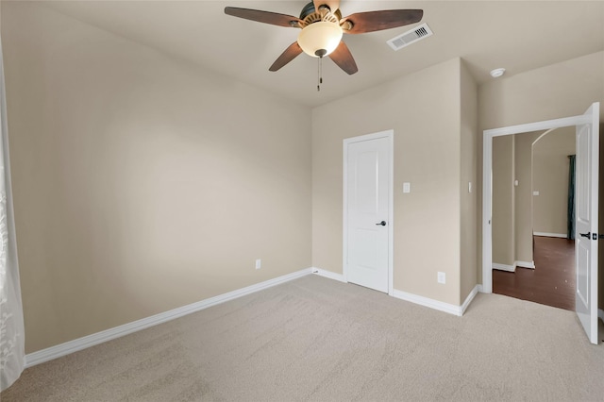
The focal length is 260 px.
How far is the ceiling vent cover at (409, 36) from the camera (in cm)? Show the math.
Endpoints: (390, 46), (429, 28)
Real size ≈ 39.4 cm
Size in pixels = √((429 - 390)² + (46 - 28)²) = 43 px
Distance from the camera = focal length · real size / size in pixels = 260 · 39.4 / 43 = 238.2 cm
